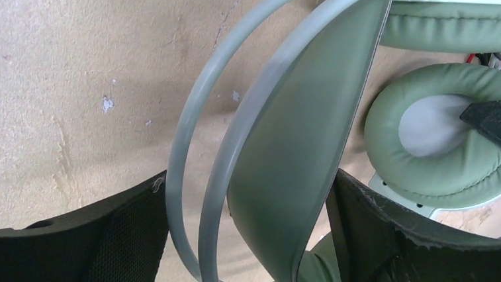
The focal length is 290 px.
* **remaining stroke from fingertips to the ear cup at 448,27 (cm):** 3.6
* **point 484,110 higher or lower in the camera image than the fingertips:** higher
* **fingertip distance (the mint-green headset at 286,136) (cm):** 4.6
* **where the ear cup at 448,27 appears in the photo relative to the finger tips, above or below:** above
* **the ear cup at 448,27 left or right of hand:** right
